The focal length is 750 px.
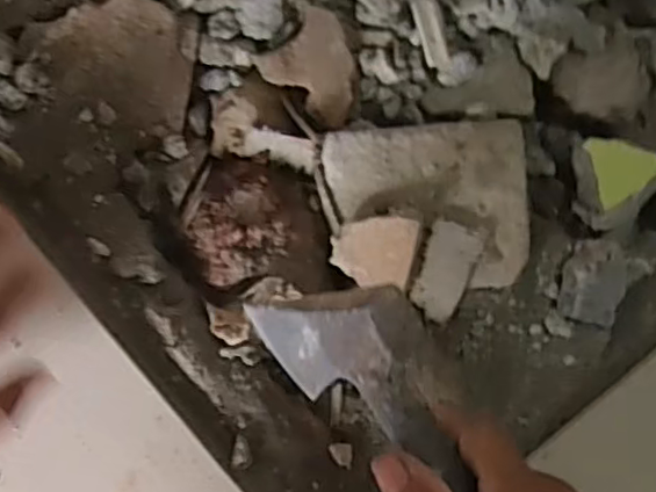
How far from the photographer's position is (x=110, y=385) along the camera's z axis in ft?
1.255

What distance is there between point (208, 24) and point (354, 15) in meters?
0.086

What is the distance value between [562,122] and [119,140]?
269 millimetres

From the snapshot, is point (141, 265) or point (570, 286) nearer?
point (141, 265)

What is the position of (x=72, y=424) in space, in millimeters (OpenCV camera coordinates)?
(-130, 91, 379)

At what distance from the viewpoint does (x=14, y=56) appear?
0.383 meters

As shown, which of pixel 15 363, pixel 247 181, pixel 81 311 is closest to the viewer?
pixel 15 363

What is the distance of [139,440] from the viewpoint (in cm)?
38.8

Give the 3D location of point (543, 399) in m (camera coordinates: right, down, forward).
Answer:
(0.128, 0.091, 0.449)

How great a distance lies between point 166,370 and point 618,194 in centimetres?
27.6

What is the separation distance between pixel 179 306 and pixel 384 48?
192 millimetres

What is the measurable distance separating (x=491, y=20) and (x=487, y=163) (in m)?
0.087

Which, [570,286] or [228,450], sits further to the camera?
[570,286]

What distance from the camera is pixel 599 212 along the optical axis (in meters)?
0.441

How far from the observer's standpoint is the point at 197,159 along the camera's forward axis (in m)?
0.423

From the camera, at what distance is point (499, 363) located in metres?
0.456

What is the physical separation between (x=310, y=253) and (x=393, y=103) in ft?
0.342

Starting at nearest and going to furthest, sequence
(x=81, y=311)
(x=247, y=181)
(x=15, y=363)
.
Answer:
(x=15, y=363) < (x=81, y=311) < (x=247, y=181)

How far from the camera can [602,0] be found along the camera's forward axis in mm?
462

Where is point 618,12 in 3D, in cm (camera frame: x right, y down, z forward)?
(17.6, -14.2, 45.6)

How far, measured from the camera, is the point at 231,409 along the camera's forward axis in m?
0.407

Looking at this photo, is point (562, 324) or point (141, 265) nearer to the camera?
point (141, 265)

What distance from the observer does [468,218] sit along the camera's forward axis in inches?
17.21
